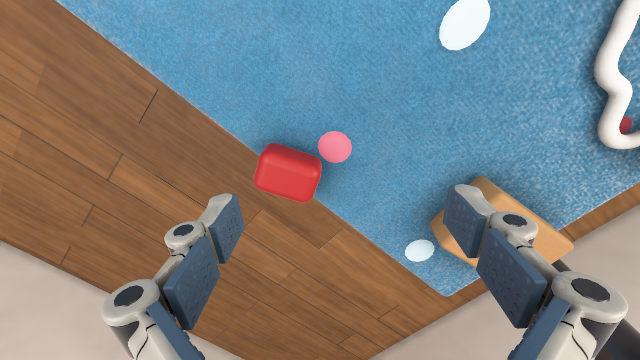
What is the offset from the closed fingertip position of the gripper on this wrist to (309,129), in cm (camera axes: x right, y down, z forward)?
(-2.3, -7.2, 16.1)

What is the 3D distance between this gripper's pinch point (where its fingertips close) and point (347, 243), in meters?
1.26

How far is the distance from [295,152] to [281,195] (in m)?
0.05

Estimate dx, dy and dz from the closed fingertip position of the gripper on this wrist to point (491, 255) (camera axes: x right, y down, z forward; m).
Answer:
(0.052, 0.013, -0.042)

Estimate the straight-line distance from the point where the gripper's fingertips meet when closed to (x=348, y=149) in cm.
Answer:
17.7

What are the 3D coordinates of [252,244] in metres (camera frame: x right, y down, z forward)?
(-0.353, 0.338, 1.378)

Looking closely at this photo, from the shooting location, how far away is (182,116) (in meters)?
1.08

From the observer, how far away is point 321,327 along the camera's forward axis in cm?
167.2

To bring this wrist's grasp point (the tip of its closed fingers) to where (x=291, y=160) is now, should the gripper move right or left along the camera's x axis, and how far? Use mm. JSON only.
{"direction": "left", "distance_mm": 41}

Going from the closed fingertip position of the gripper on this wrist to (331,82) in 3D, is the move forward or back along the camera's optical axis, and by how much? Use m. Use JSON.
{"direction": "forward", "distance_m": 0.137}

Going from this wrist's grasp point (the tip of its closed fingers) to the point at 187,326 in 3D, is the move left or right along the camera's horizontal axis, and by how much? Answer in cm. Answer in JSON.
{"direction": "left", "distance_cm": 5.7}

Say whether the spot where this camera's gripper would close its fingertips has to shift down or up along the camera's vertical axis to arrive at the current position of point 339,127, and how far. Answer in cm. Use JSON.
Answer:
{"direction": "up", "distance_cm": 7.4}

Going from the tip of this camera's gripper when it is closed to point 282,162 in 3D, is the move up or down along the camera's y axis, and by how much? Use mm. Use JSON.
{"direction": "up", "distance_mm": 32}

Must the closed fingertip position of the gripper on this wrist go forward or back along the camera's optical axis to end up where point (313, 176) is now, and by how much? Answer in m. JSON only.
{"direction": "forward", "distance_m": 0.140}

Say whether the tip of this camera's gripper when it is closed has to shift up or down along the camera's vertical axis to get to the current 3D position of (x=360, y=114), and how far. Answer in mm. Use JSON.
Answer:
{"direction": "up", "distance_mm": 87}

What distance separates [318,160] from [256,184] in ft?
0.24

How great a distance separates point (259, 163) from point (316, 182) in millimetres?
64

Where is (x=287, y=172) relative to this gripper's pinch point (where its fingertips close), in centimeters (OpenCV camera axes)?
(-4.5, -2.2, 13.7)

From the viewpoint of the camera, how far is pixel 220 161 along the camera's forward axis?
1.17m

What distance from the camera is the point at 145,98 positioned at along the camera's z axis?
1.05m
